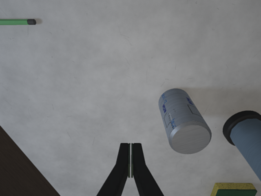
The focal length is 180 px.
* **measured depth of the pencil:** 298 millimetres
* **fingertip centering move for the pencil:** left 191 millimetres, then up 77 millimetres
* **the can left-right relation to gripper:** right
